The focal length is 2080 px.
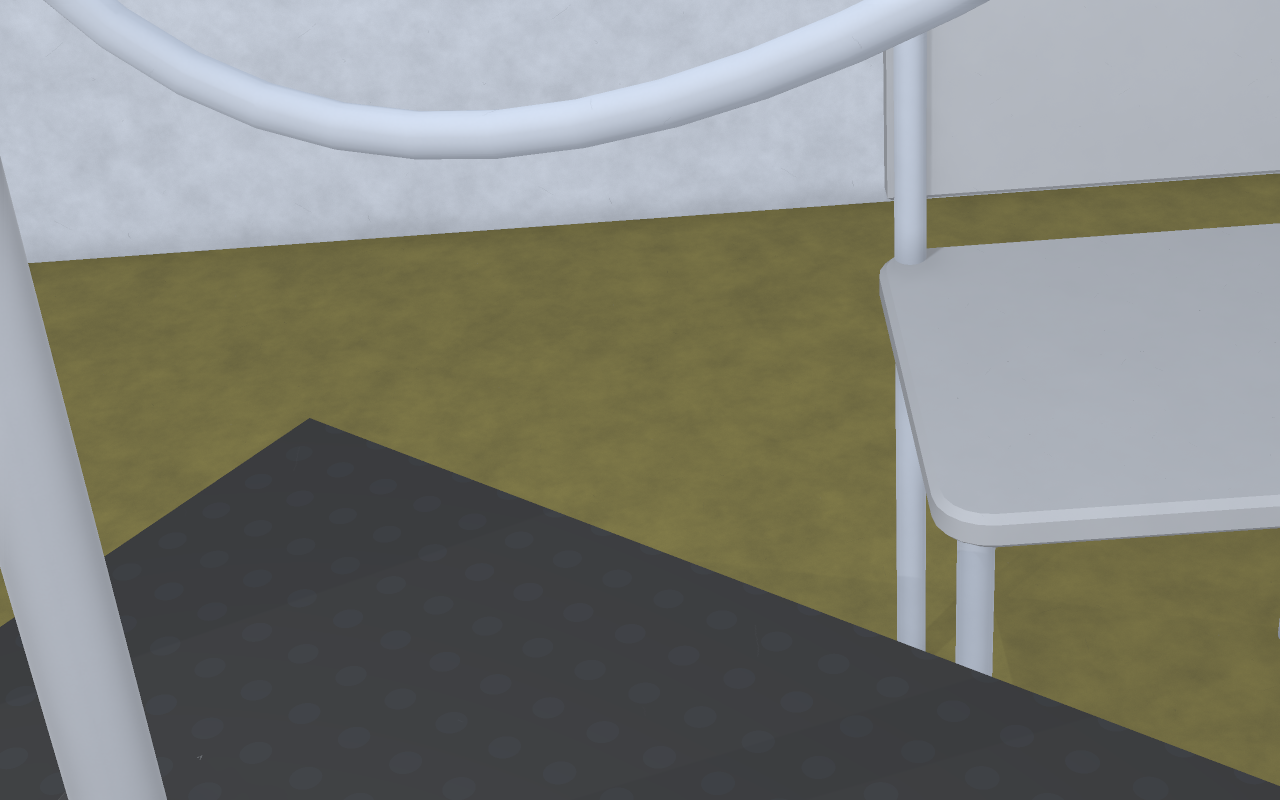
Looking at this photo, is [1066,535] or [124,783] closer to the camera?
[124,783]

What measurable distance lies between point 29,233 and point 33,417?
2.511 metres

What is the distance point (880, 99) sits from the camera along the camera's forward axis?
285.1 cm

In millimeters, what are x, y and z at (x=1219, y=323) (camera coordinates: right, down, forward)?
(476, -63, 1707)

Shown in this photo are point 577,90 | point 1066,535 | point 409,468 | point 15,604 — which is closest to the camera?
point 15,604

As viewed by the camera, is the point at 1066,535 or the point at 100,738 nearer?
the point at 100,738

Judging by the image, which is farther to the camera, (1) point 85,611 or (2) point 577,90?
(2) point 577,90

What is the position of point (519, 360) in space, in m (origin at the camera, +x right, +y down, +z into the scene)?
(-0.153, -0.050, 2.636)

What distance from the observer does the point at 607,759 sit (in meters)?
0.721

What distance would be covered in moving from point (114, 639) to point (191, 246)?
2.434 meters

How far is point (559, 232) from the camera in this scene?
9.597 ft

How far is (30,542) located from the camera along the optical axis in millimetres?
555

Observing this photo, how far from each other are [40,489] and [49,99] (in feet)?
7.905

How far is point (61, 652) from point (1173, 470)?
3.638ft

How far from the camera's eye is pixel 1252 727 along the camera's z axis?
196.7 centimetres

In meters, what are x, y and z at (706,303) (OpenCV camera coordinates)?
(0.087, -0.126, 2.725)

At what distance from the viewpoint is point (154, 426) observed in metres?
2.565

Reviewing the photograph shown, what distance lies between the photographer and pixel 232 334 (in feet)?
9.008

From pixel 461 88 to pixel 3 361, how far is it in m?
2.342

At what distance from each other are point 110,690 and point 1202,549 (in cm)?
178.2

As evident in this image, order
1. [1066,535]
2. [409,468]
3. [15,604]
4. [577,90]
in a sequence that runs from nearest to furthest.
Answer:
[15,604], [409,468], [1066,535], [577,90]

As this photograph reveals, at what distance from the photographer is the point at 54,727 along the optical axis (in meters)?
0.593

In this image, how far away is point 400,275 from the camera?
285.1 centimetres
